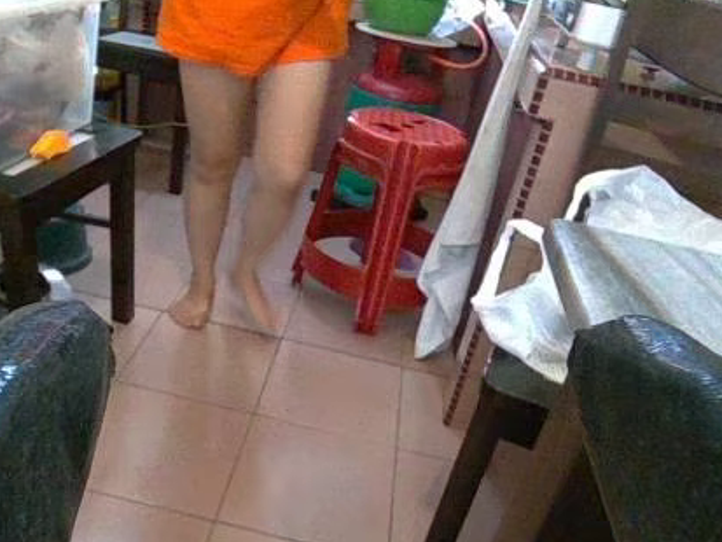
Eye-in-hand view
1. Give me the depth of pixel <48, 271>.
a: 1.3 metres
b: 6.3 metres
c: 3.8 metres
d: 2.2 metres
a
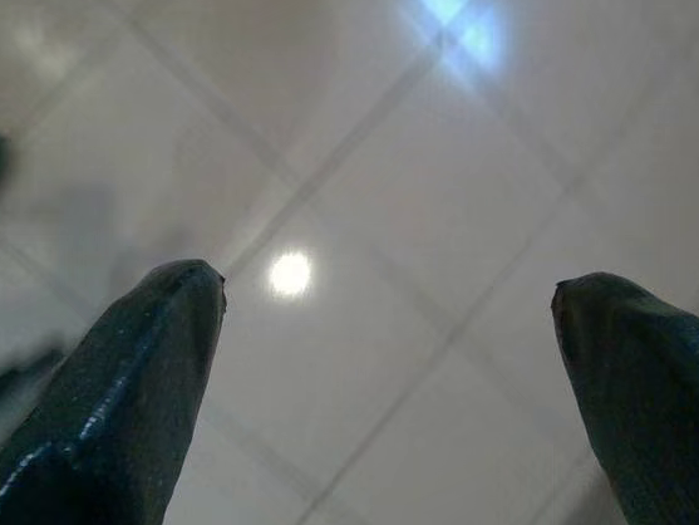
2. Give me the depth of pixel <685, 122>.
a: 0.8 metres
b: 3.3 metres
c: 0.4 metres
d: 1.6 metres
a
